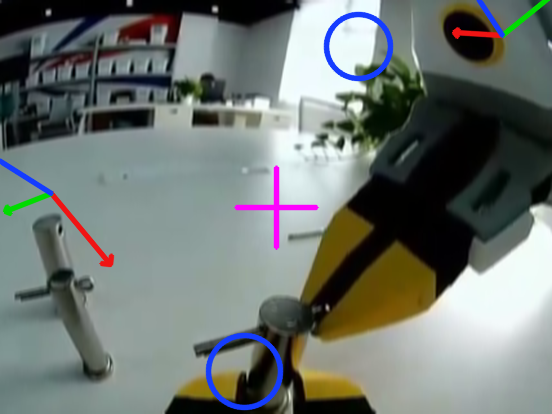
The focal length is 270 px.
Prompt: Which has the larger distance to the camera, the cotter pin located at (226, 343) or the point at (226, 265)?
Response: The point at (226, 265).

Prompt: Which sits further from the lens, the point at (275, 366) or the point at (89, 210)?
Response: The point at (89, 210).

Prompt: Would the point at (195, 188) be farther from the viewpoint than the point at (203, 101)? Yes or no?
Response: No.

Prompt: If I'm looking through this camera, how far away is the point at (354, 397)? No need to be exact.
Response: 7 centimetres.

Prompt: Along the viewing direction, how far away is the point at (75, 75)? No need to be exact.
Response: 345 centimetres.

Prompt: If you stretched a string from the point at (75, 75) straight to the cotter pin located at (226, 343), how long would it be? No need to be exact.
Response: 542 centimetres.

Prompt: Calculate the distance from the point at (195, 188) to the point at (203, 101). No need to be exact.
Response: 347 centimetres.

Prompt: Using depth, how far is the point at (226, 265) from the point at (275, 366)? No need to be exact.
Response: 14 centimetres.

